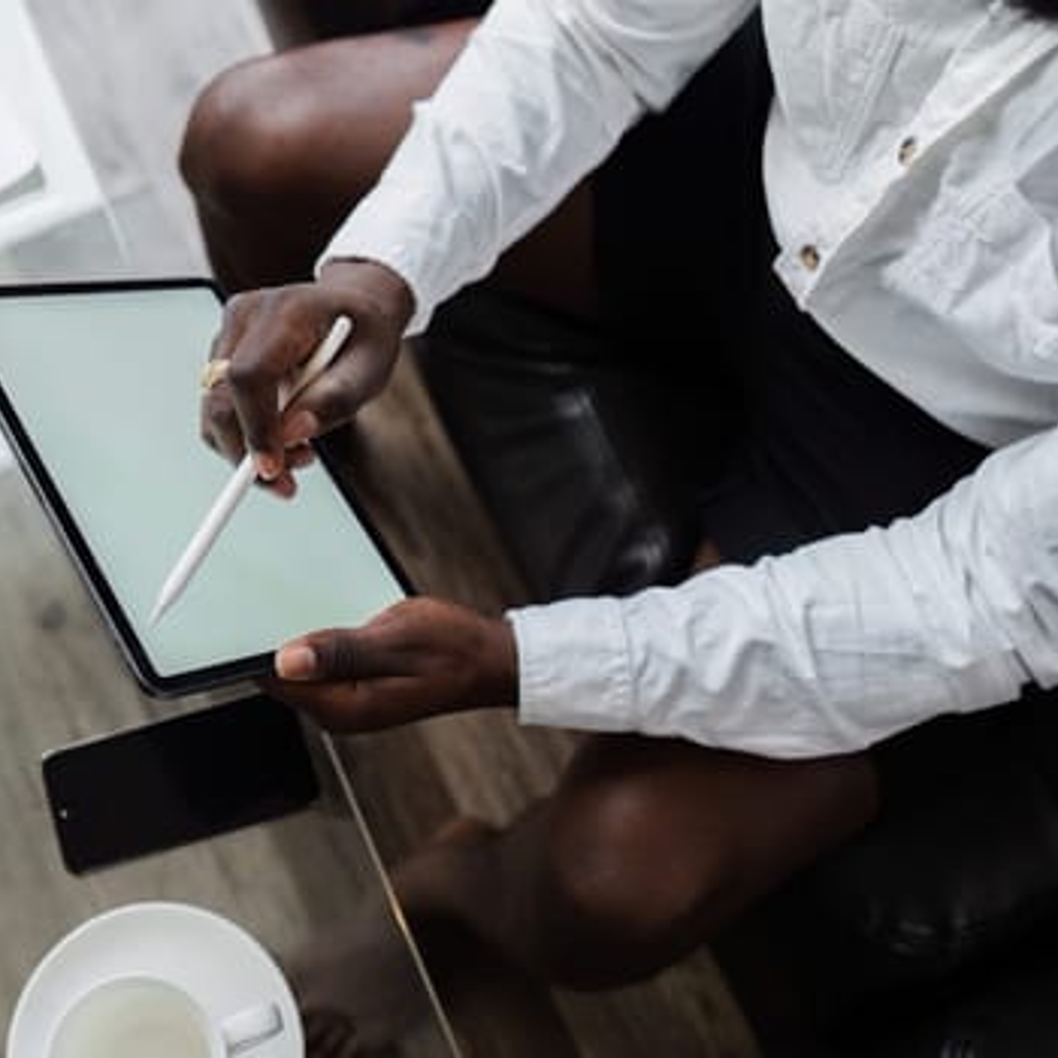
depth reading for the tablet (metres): 1.2
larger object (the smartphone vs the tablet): tablet
